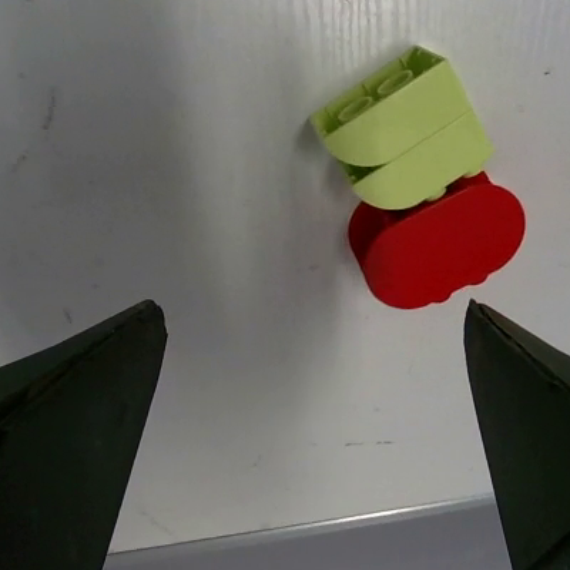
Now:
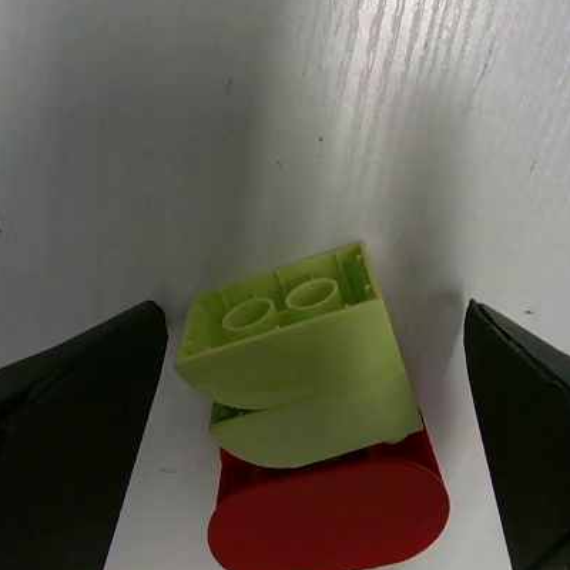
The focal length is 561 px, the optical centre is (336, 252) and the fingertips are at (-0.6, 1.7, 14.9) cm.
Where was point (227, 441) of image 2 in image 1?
[364, 194]
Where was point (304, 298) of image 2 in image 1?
[390, 86]
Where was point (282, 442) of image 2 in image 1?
[400, 186]
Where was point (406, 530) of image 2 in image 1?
[498, 241]
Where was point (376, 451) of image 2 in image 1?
[465, 181]
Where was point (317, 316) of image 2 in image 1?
[403, 88]
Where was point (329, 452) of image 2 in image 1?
[434, 188]
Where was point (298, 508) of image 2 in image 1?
[421, 237]
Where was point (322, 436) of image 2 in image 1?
[426, 176]
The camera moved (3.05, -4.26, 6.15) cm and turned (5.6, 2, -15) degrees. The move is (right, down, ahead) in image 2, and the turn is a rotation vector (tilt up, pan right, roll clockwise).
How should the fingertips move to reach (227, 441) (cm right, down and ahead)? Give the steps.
In image 1: (364, 194)
Lens distortion: small
Without the rotation = (364, 194) rotated by (-5.6, -2, 15) degrees = (351, 255)
Parallax in y = 255 - 441 = -186 px
Pixels from centre = 255 - 252 = 3 px
Depth = (focal length * move down - pixels from centre * move ahead) / parallax = (561 * (-4.26) - 3 * 6.15) / (-186) = (-2389.86 - 18.45) / (-186) = -2408.31 / (-186) = 12.9 cm
Right of the camera = (x - centre x) * depth / focal length = (227 - 336) * 12.9 / 561 = -2.5 cm
Down from the camera = (y - centre y) * depth / focal length = (441 - 252) * 12.9 / 561 = 4.3 cm
From the fingertips = (right, down, depth) - fingertips = (-2.5, 4.3, 12.9) - (-0.6, 1.7, 14.9) = (-1.9, 2.6, -2.0) cm
Would closing now pinch that exact spot? maybe
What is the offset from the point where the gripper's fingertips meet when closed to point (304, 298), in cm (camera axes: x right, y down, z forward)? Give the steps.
In image 1: (390, 86)
Lens distortion: small
Without the rotation = (390, 86) rotated by (-5.6, -2, 15) degrees = (403, 160)
Parallax in y = 160 - 298 = -138 px
Pixels from centre = 160 - 252 = -92 px
Depth = (focal length * move down - pixels from centre * move ahead) / parallax = (561 * (-4.26) - (-92) * 6.15) / (-138) = (-2389.86 - (-565.8)) / (-138) = -1824.06 / (-138) = 13.2 cm
Right of the camera = (x - centre x) * depth / focal length = (304 - 336) * 13.2 / 561 = -0.8 cm
Down from the camera = (y - centre y) * depth / focal length = (298 - 252) * 13.2 / 561 = 1.1 cm
From the fingertips = (right, down, depth) - fingertips = (-0.8, 1.1, 13.2) - (-0.6, 1.7, 14.9) = (-0.2, -0.6, -1.7) cm
Would closing now pinch that exact spot? maybe
